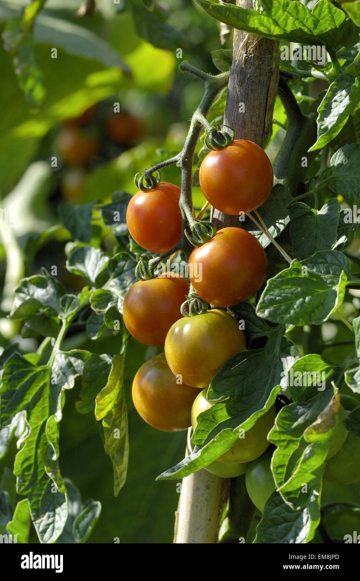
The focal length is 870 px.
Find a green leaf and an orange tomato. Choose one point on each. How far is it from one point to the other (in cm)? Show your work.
Green leaf: at (304, 430), depth: about 37.7 cm
Orange tomato: at (236, 177), depth: about 41.2 cm
Offset across the image: about 11.7 cm
Depth offset = 41.2 - 37.7 = 3.5 cm
Straight-line distance = sqrt(offset across the image^2 + depth offset^2) = sqrt(11.7^2 + 3.5^2) = 12.2 cm
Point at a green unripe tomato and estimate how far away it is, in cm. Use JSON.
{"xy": [250, 437], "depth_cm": 41.3}
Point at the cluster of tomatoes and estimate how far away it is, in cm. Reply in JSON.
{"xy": [207, 329], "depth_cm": 41.2}
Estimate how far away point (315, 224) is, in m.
0.422
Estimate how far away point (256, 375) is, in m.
0.410
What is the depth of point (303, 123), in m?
0.462
